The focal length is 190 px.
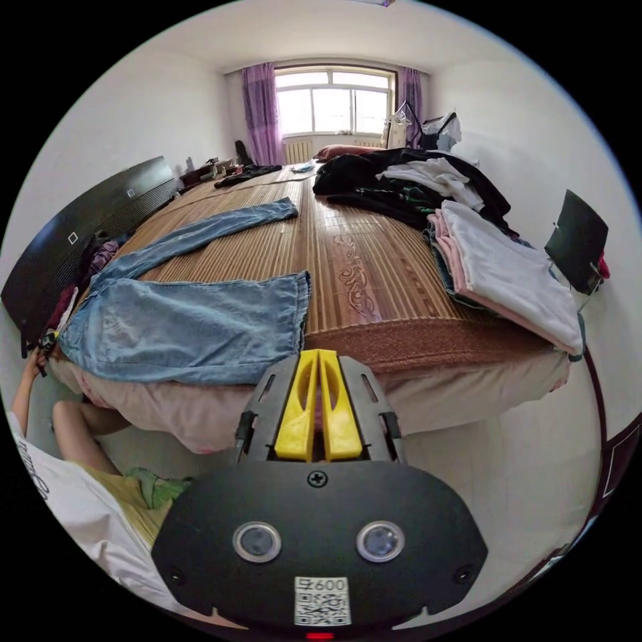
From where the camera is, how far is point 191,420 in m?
0.21

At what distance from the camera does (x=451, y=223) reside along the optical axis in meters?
0.29

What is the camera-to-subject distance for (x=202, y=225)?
53.8 cm

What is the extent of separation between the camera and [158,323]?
0.29 metres

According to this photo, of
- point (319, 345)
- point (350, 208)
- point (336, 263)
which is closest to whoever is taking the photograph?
point (319, 345)

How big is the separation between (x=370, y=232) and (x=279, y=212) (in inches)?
12.24

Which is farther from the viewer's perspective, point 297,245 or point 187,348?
point 297,245

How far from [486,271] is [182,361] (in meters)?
0.49

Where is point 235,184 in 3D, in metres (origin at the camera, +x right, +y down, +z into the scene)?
(-0.577, -0.972, 0.988)

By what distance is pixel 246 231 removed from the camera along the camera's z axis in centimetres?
47.2

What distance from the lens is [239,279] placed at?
1.116 feet

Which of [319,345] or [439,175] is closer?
[319,345]

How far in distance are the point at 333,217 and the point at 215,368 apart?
44.9 centimetres

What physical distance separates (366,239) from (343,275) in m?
0.14

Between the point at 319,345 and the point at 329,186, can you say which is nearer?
the point at 319,345

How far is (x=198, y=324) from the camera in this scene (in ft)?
0.91

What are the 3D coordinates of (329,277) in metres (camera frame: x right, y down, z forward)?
(0.014, -0.080, 0.300)

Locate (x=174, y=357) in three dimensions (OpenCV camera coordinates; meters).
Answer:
(-0.232, 0.047, 0.245)

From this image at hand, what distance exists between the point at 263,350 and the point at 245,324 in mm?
62

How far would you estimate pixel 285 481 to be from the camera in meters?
0.04

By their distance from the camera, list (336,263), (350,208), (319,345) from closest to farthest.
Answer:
(319,345) → (336,263) → (350,208)

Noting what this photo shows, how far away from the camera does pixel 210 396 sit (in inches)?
8.50

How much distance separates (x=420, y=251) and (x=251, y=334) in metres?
0.35
